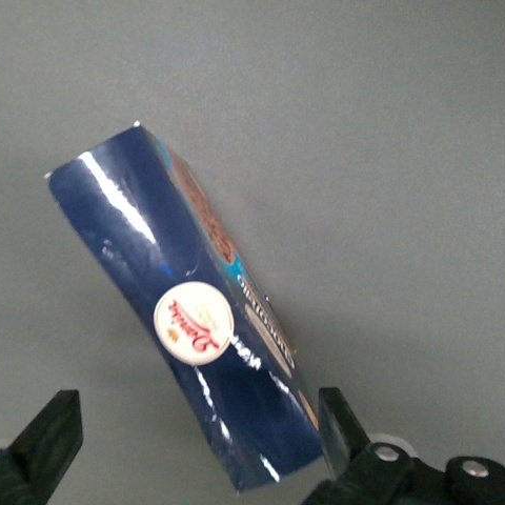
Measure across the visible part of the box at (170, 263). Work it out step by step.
Real span ≈ 15.0 cm
Edge pixels: (99, 144), (294, 470)
Span in the image = √((294 − 99)² + (470 − 144)²) = 380 px
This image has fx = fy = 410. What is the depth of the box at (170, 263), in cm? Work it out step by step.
Depth = focal length × real span ÷ span in the image = 410 × 15.0 ÷ 380 = 16.2 cm
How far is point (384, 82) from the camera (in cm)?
26.5
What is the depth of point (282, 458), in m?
0.166
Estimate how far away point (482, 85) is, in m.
0.263
